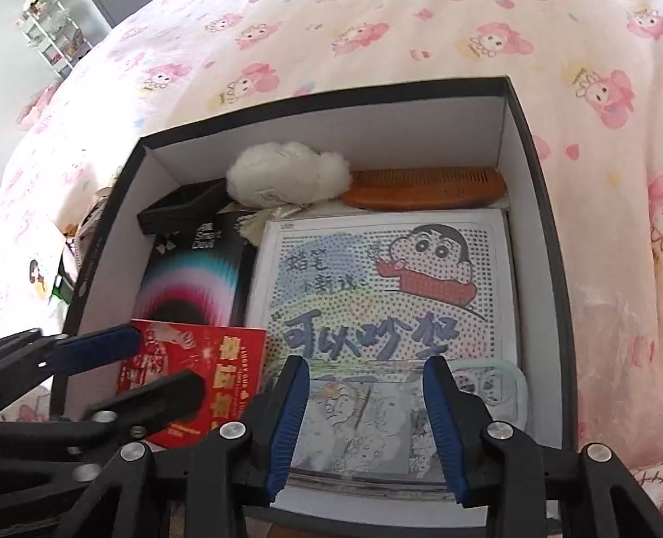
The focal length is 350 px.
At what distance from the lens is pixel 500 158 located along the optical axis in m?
0.225

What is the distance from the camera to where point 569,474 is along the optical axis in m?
0.058

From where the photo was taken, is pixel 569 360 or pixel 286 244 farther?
pixel 286 244

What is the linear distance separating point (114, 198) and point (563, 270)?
0.996ft

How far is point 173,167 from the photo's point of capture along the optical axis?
0.283m

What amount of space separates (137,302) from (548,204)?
300mm

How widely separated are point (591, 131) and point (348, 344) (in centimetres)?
27.7

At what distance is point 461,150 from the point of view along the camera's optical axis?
0.231 metres

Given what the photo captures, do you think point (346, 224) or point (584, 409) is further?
point (346, 224)

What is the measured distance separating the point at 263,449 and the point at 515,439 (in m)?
0.062

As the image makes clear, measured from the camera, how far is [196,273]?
253 mm

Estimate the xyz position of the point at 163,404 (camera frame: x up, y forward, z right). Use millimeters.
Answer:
(-54, 120, -69)

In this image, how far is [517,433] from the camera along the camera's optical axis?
70 mm

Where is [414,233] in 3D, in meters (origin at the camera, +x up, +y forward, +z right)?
(0.023, 0.218, 0.053)

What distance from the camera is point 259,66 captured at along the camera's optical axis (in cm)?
41.0

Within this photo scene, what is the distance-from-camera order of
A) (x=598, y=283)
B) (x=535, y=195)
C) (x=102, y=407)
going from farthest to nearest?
(x=598, y=283)
(x=535, y=195)
(x=102, y=407)

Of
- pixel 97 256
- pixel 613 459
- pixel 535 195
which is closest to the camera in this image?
pixel 613 459

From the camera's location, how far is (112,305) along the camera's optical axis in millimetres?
238

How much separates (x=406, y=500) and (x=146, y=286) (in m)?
0.253

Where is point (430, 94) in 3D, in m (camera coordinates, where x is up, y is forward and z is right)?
(0.111, 0.194, 0.061)

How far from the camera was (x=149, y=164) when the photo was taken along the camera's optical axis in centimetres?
26.9

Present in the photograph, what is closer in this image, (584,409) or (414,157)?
(584,409)

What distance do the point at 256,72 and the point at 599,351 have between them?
1.579ft
